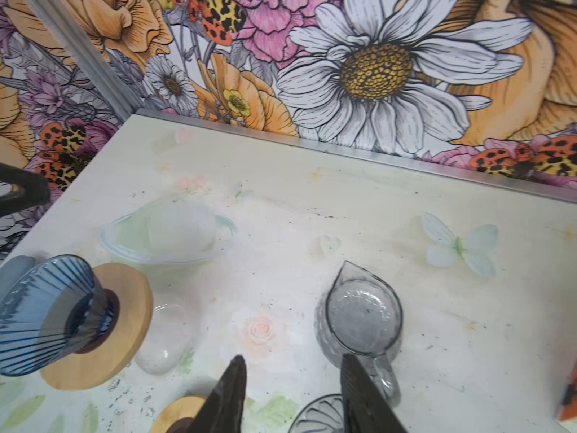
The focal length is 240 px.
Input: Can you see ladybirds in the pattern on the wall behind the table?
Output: Yes, you can.
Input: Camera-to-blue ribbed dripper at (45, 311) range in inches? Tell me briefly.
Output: 9.7 inches.
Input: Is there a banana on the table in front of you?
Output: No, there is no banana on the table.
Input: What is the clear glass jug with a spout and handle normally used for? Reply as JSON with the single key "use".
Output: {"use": "holding and pouring liquids"}
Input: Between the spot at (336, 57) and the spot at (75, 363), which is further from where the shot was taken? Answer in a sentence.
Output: The spot at (336, 57) is more distant.
